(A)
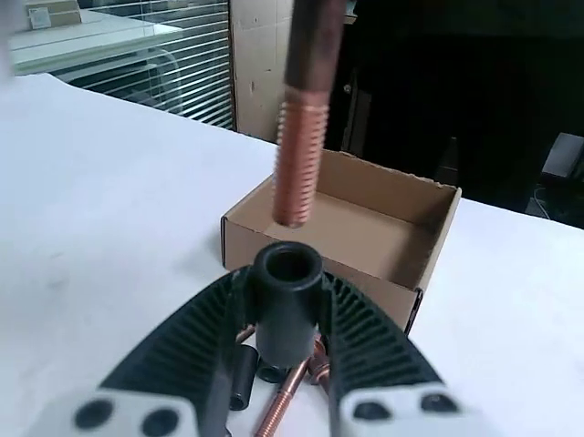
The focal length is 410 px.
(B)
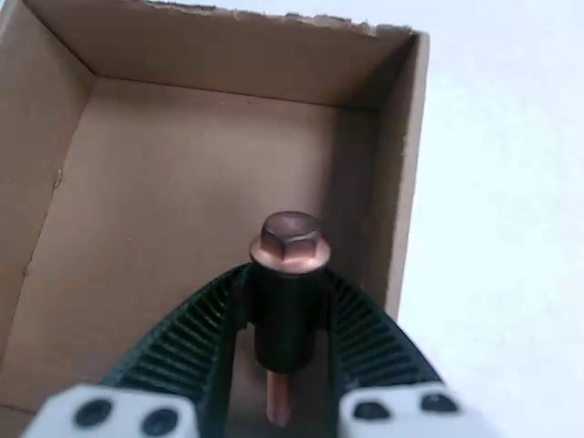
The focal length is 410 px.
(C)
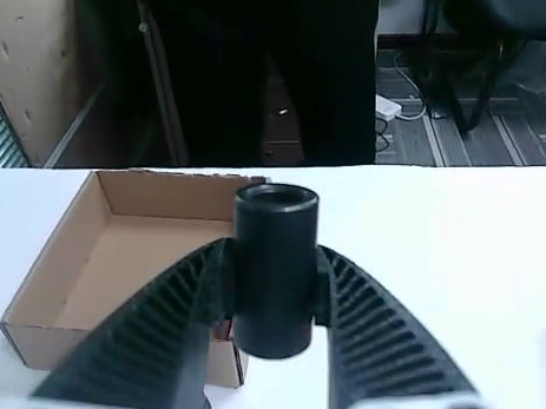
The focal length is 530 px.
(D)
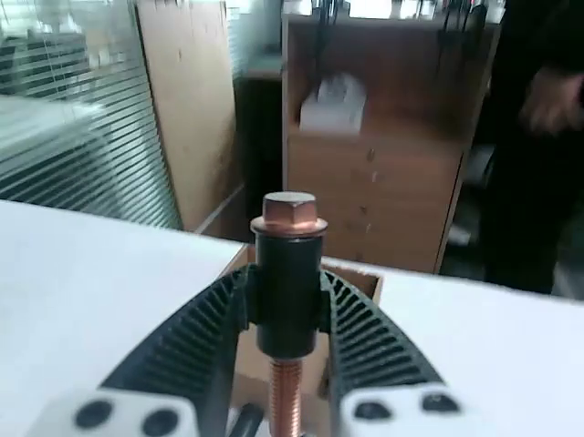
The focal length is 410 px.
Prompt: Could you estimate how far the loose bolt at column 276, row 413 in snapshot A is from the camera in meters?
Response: roughly 0.233 m

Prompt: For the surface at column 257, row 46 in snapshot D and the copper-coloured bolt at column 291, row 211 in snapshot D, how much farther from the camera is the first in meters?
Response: roughly 1.425 m

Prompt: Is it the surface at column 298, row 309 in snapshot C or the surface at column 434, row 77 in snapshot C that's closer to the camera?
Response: the surface at column 298, row 309 in snapshot C

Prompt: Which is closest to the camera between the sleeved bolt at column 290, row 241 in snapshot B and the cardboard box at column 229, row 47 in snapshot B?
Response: the sleeved bolt

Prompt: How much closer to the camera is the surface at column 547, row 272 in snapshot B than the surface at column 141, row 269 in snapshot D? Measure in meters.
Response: 0.322 m

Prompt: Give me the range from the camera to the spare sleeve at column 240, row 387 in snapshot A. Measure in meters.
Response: roughly 0.235 m

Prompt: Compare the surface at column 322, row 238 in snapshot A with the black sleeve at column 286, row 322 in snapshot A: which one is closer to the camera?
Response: the black sleeve at column 286, row 322 in snapshot A

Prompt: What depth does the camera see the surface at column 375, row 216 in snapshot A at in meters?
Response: roughly 0.412 m

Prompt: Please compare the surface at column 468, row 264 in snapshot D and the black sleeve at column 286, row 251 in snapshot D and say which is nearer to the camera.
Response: the black sleeve at column 286, row 251 in snapshot D

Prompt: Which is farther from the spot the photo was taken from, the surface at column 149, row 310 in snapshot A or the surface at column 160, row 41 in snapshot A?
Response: the surface at column 160, row 41 in snapshot A

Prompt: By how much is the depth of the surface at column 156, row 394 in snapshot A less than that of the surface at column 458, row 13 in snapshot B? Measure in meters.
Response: 0.114 m

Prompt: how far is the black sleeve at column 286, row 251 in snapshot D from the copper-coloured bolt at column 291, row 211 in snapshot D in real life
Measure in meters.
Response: roughly 0.012 m

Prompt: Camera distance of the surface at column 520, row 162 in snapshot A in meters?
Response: roughly 0.809 m

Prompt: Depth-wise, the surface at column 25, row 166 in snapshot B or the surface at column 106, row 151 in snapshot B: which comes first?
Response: the surface at column 25, row 166 in snapshot B

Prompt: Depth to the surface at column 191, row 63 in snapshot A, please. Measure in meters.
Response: roughly 0.990 m

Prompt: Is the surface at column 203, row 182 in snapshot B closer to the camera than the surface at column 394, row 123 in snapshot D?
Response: yes

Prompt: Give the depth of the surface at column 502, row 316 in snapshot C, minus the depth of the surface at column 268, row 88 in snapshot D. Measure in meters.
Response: -1.236 m

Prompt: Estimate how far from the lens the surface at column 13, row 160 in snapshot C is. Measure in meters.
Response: roughly 1.130 m

